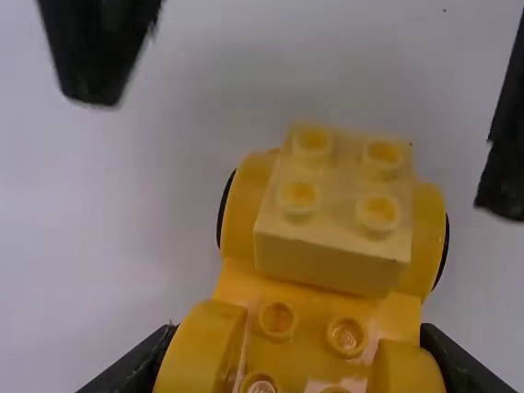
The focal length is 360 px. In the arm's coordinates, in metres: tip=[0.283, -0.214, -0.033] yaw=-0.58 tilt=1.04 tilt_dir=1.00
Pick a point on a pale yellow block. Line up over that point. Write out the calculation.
Pale yellow block: pixel (335, 213)
Going straight down, the gripper lands at: (289, 346)
Gap right in the picture ~ 0.010 m
Gap up in the picture ~ 0.017 m
Picture right, in the arm's axes = (cos(yaw), sin(yaw)) = (cos(-0.58), sin(-0.58)) = (0.836, -0.548)
Picture up, in the arm's axes = (-sin(yaw), cos(yaw)) = (0.548, 0.836)
Move = gap right * picture right + gap up * picture up = 0.010 * (0.836, -0.548) + 0.017 * (0.548, 0.836) = (0.018, 0.009) m
New position = tip + move = (0.283, -0.214) + (0.018, 0.009) = (0.301, -0.205) m
Length of the move = sqrt(0.018**2 + 0.009**2) = 0.02012 m
Already lined up (within 0.02 m)? 0.02012 >= 0.02, so no
